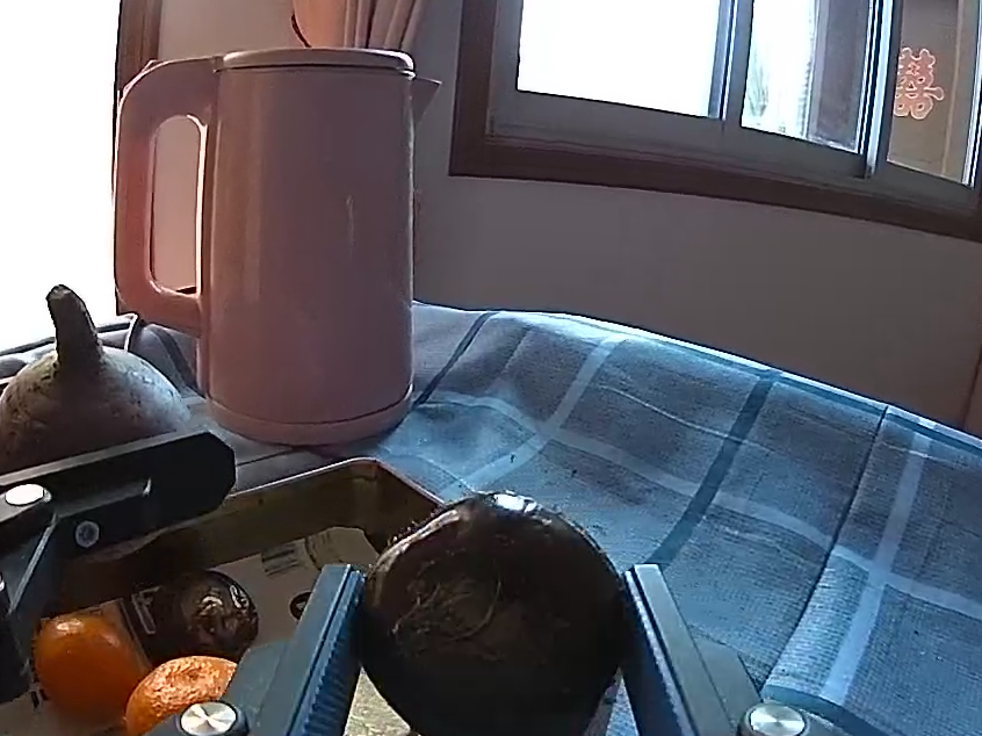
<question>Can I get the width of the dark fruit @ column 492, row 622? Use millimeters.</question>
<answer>41 millimeters</answer>
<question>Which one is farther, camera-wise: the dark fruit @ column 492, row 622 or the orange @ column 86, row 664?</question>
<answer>The orange</answer>
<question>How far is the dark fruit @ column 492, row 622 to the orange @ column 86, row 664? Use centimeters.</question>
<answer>16.4 centimeters</answer>
